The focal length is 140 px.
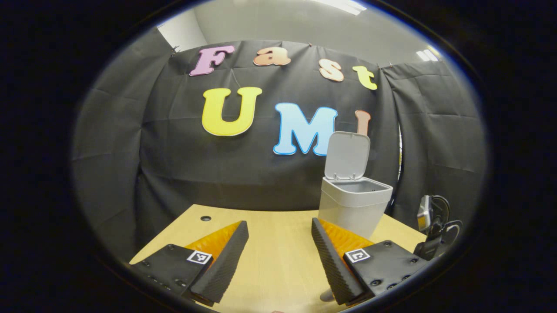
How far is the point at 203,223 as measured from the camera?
542 millimetres

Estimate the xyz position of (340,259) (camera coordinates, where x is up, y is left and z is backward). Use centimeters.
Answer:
(-7.5, -4.2, -6.3)

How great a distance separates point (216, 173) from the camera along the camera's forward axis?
2.401 feet

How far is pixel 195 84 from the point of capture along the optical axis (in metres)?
0.662

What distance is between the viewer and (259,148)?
2.463 feet

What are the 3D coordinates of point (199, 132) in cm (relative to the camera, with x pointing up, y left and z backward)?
(18.6, 45.2, -69.6)

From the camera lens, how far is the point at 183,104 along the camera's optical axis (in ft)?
2.177

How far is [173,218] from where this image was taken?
2.353 ft

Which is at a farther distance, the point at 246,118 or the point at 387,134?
the point at 387,134

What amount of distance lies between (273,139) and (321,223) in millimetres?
665

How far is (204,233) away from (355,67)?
1.618 m

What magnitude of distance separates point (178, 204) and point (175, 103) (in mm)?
765

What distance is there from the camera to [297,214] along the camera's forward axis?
29.19 inches

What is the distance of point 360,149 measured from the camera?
1.784ft

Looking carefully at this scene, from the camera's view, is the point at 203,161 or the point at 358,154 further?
the point at 203,161

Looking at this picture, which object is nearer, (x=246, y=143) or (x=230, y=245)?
(x=230, y=245)

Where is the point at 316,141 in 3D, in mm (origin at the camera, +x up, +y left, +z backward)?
(125, -227, -786)

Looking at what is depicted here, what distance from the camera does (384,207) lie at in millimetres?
351

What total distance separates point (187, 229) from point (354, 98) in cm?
133.8

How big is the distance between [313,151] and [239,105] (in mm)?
526

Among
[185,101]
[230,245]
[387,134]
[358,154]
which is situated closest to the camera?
[230,245]

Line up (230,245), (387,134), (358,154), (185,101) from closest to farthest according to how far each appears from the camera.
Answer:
(230,245)
(358,154)
(185,101)
(387,134)

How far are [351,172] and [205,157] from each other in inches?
29.71
